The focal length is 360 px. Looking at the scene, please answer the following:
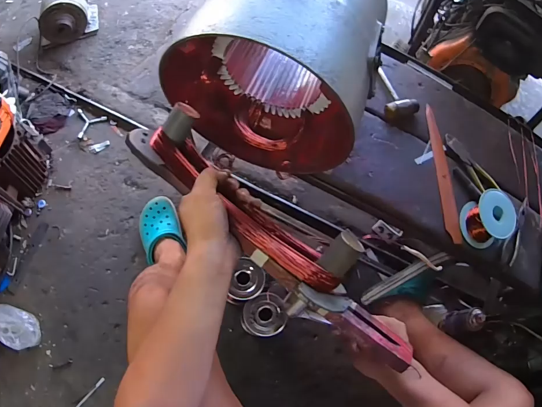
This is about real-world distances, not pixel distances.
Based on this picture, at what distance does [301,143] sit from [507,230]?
44.6cm

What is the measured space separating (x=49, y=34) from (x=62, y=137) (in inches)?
18.99

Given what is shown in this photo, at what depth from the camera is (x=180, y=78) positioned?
1.669ft

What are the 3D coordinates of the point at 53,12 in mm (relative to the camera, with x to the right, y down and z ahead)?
(-825, -704, 1019)

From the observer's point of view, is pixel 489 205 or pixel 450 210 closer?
pixel 489 205

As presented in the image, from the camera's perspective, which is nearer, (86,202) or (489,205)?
(489,205)

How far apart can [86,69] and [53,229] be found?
637 mm

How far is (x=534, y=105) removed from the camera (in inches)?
50.00

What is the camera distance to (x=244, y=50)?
22.77 inches

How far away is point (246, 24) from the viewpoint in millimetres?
370

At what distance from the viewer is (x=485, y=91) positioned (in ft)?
3.017

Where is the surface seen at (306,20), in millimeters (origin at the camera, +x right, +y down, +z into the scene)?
(46, -220, 390)

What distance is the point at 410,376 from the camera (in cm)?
45.2

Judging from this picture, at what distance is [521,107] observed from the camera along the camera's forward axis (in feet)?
4.086

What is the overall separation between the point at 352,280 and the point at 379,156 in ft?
1.441

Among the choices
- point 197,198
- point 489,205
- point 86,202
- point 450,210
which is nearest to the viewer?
point 197,198

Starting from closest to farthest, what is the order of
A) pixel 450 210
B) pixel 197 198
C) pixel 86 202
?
pixel 197 198 → pixel 450 210 → pixel 86 202

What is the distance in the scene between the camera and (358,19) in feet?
1.444

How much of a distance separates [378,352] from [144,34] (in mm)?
1369

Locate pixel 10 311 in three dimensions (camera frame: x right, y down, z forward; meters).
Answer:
(-0.706, 0.326, 0.759)

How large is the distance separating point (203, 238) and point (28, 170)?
78.9cm

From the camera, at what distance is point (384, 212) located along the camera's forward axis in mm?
666
